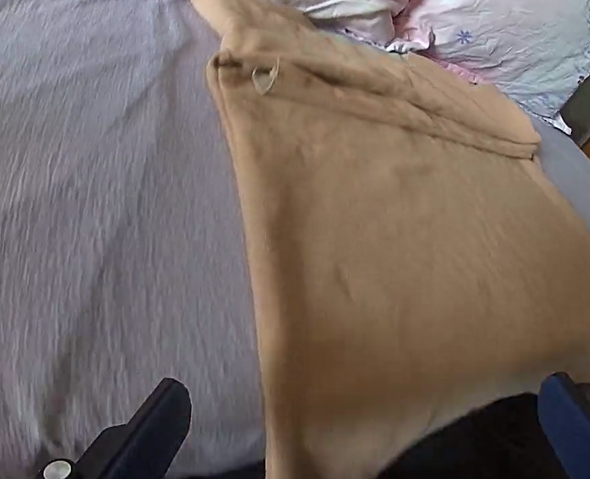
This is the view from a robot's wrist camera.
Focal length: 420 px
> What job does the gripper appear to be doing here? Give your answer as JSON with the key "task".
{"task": "handling or folding a tan piece of cloth laid on a grey-lilac cover"}
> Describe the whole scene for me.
A large piece of soft tan cloth, with a small pale loop near its folded upper edge, lies across a smooth grey-lilac cover. Pale fabric with a printed pattern is bunched up behind it. Dark gripper tips poke in at the lower corners, and something black sits along the bottom edge.
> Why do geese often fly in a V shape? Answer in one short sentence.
Flying in a V helps geese save energy by using the rising air from the bird ahead.
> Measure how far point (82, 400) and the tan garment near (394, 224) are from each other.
Approximately 19.8 cm.
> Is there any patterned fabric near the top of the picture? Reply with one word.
Yes
